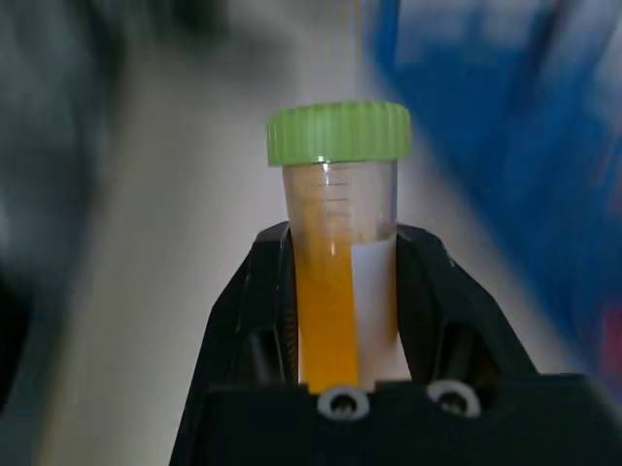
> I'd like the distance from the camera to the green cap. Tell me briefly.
7.5 centimetres, roughly.
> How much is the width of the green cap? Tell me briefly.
Around 1.2 centimetres, I'd say.
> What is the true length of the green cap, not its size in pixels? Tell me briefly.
around 3.1 centimetres
